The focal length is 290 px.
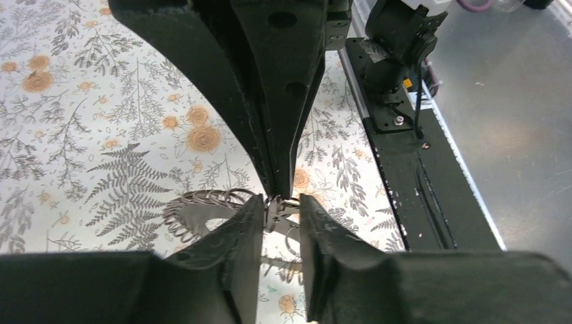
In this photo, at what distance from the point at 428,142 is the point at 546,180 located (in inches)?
7.03

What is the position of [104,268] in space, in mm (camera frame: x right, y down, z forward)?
(-20, 11, 32)

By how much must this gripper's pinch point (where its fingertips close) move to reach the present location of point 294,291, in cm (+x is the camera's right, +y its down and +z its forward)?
(1.0, 12.3, 17.4)

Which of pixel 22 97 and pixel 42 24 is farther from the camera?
pixel 42 24

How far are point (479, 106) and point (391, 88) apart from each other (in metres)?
0.16

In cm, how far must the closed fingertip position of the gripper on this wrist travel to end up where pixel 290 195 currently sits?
0.8

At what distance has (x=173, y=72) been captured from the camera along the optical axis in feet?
1.49

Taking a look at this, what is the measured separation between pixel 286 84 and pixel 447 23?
0.63 metres

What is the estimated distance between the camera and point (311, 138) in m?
0.42

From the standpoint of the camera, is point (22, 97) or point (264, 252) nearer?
point (264, 252)

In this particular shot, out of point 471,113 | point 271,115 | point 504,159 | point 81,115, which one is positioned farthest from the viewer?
point 471,113

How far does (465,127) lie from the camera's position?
45.4 centimetres

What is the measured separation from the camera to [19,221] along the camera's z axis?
331mm

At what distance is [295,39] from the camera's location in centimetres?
7.6

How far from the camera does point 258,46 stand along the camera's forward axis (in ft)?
0.26

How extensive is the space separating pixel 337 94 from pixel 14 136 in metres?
0.45

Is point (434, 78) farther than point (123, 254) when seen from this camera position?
Yes

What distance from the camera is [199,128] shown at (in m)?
0.41

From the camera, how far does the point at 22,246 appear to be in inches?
12.56

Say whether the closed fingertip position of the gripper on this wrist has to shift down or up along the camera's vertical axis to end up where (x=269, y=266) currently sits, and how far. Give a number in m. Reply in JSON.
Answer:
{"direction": "down", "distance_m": 0.098}

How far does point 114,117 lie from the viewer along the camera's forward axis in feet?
1.33

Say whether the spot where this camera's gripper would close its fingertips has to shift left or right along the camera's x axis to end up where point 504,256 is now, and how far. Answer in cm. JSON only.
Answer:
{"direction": "right", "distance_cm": 2.7}

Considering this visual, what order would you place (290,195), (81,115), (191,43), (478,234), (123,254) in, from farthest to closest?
1. (81,115)
2. (478,234)
3. (290,195)
4. (191,43)
5. (123,254)

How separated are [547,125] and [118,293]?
632mm

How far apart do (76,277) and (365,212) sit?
0.37m

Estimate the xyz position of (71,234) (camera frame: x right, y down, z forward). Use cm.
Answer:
(-24.8, 8.0, 32.9)

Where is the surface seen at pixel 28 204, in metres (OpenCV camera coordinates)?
(-0.307, 0.047, 0.340)
